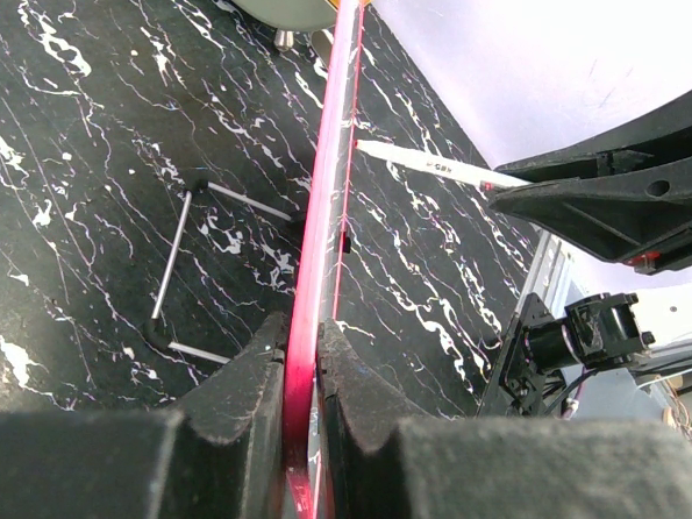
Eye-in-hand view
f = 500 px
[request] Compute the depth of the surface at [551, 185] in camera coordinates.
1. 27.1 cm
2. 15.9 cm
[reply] 1. 27.1 cm
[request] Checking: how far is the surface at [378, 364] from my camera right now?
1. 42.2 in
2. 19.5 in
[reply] 2. 19.5 in
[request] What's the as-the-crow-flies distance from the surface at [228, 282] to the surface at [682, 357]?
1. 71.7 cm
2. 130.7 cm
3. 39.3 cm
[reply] 1. 71.7 cm
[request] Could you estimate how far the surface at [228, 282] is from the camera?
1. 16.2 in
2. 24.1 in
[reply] 1. 16.2 in
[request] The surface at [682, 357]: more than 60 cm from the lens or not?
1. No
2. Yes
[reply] 2. Yes
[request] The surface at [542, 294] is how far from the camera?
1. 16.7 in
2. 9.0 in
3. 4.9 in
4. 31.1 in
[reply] 4. 31.1 in
